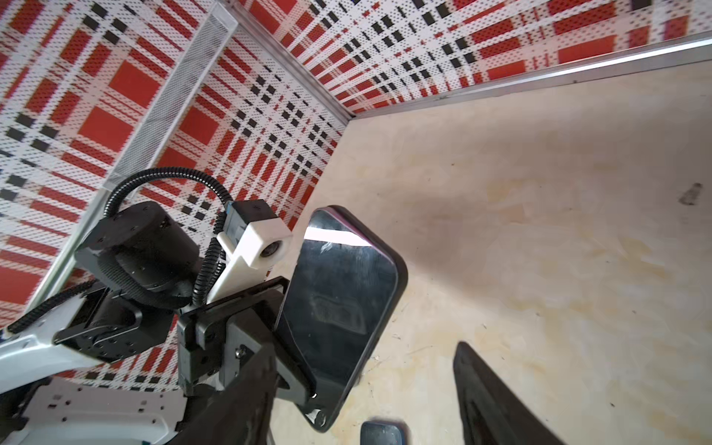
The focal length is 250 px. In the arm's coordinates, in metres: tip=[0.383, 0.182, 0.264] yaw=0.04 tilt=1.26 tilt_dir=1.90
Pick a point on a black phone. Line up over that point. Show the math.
Black phone: pixel (349, 279)
Where the gripper would land: (527, 403)
Offset right in the image ≈ -0.027 m
Offset up in the image ≈ 0.049 m
Image right, in the arm's axes = (cos(yaw), sin(yaw)) = (cos(0.04), sin(0.04)) = (0.999, 0.040)
Image up, in the arm's axes = (-sin(yaw), cos(yaw)) = (-0.040, 0.999)
Move = offset right × image right + offset up × image up = -0.027 × (0.999, 0.040) + 0.049 × (-0.040, 0.999) = (-0.029, 0.048) m
New position = tip + move = (0.383, 0.182) + (-0.029, 0.048) = (0.354, 0.230) m
Length of the move = √((-0.029)² + 0.048²) = 0.056 m
Already lined up (within 0.02 m)? 0.056 ≥ 0.02, so no
